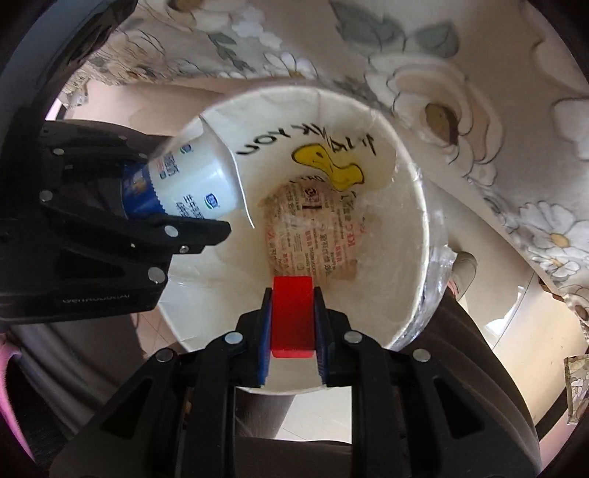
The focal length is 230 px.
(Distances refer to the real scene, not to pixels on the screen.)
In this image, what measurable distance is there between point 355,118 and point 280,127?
0.293 ft

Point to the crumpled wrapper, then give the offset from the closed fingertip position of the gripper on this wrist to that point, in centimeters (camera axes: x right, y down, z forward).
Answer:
(313, 235), offset (3.9, -4.6, 28.6)

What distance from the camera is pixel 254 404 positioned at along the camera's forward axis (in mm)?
244

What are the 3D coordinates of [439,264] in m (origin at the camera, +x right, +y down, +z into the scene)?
(0.090, 0.014, 0.117)

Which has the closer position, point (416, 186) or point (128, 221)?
point (128, 221)

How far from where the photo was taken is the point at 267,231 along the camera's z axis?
43.3 cm

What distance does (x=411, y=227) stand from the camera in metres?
0.136

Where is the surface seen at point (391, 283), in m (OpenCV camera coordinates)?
(0.081, 0.034, 0.170)

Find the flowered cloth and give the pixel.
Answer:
[479,92]

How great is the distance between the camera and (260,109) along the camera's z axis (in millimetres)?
175

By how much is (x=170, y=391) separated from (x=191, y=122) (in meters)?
0.199

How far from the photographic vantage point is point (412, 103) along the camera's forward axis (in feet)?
0.324

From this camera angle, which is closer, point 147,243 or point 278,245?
point 147,243

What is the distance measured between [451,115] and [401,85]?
3.0cm

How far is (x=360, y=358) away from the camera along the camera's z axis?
0.064 metres

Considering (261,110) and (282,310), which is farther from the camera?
(261,110)

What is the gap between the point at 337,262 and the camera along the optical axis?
1.314ft

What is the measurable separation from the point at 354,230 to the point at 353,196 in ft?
0.328

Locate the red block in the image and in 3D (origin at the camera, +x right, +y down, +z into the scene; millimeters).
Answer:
[293, 316], at (1, 35, 100)

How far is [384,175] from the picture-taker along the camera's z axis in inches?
6.79
